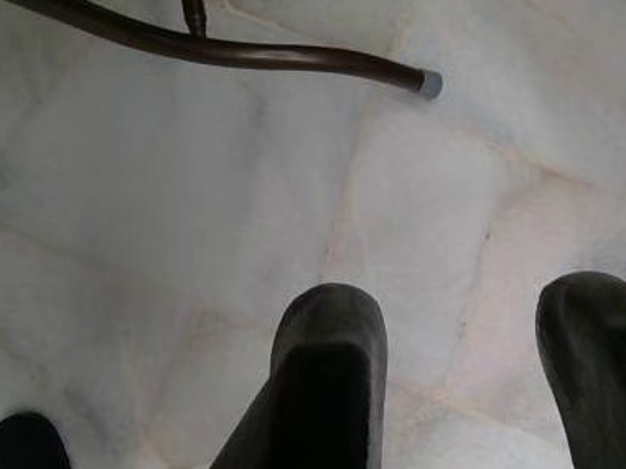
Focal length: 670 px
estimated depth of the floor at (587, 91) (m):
0.65
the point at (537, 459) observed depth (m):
0.61
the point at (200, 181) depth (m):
0.68
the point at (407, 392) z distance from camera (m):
0.63
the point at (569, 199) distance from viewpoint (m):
0.64
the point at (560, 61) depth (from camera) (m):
0.66
